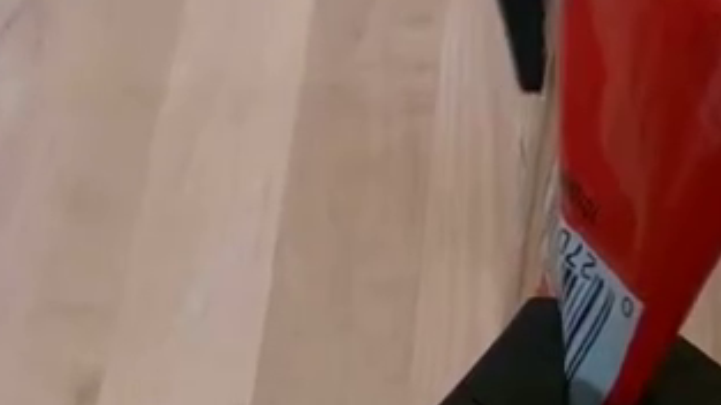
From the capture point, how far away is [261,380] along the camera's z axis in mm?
233

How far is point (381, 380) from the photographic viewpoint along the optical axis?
0.742 feet

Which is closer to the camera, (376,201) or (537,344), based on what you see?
(537,344)

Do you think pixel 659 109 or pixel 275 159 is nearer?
pixel 659 109

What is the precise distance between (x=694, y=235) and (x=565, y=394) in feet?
0.068

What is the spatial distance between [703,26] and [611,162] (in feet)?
0.053

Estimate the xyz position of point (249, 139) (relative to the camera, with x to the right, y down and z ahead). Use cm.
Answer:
(-3.5, -2.1, 26.3)

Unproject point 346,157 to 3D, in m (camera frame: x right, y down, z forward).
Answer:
(-0.004, -0.015, 0.254)

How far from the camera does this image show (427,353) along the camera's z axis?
0.742 feet

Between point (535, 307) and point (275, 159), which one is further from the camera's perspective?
point (275, 159)

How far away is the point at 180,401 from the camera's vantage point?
9.26 inches

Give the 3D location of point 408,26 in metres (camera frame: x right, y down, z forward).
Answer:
(0.018, -0.063, 0.269)

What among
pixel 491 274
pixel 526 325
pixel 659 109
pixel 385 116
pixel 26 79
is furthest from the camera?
pixel 26 79

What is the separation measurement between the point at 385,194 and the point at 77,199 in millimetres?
100

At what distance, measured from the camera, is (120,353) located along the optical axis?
244 millimetres

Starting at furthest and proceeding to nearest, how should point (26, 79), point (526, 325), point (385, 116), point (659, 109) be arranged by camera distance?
1. point (26, 79)
2. point (385, 116)
3. point (526, 325)
4. point (659, 109)

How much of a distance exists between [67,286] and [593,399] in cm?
21.3

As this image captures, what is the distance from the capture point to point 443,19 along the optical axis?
267 millimetres

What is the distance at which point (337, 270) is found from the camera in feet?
0.790

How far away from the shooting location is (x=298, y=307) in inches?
9.40

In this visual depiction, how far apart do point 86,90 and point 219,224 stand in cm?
7.2

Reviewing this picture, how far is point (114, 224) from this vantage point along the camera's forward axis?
0.853 feet

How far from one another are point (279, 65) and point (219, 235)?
0.209ft
